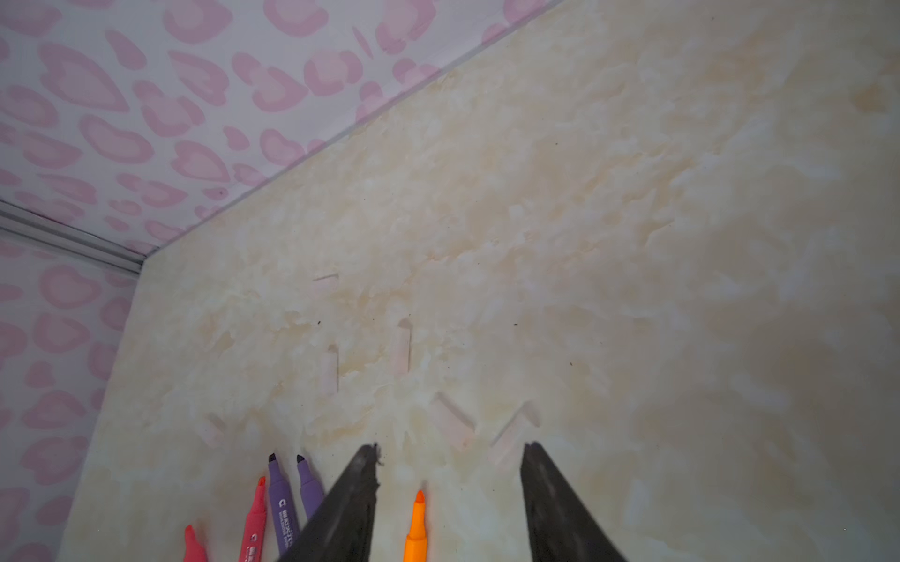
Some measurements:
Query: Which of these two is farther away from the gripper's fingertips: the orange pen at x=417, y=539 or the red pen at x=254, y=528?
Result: red pen
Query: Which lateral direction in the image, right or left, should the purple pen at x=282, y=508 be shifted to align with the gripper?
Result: right
